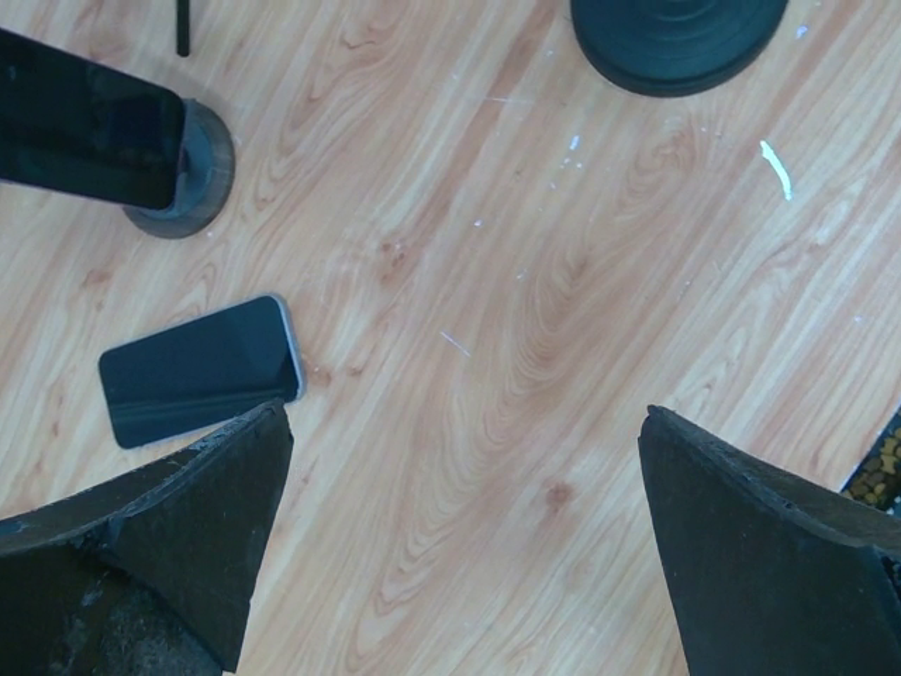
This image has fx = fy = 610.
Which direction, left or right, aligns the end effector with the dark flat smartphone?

left

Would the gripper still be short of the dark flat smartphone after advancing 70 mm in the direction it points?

yes

